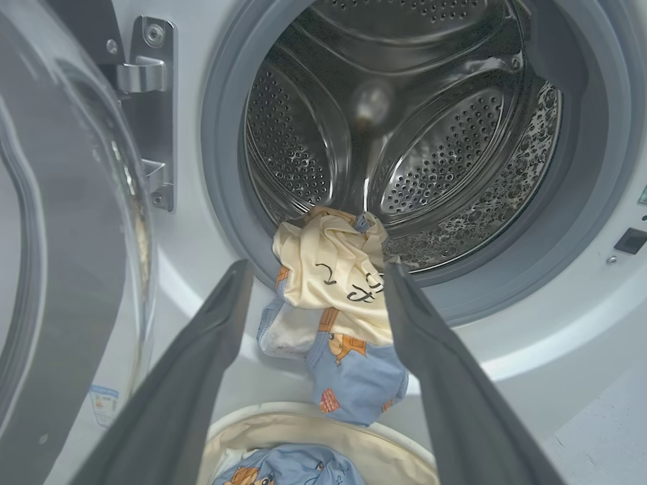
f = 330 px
### Distance of the spot at <576, 436> from the lens?
69.9 cm

### Distance of the steel drum near <436, 134> from the lens?
59.4 cm

### Distance of the spot at <561, 455> from the lens?
65.4 cm

### Distance of the spot at <344, 437> from the lens?
38.8 cm

### Distance of the spot at <488, 350> from the lens?
37.0 cm

### Distance of the spot at <143, 83> from the lens?
20.5 cm

### In this picture, how far from the camera is the spot at <641, 243>?
28.4 cm

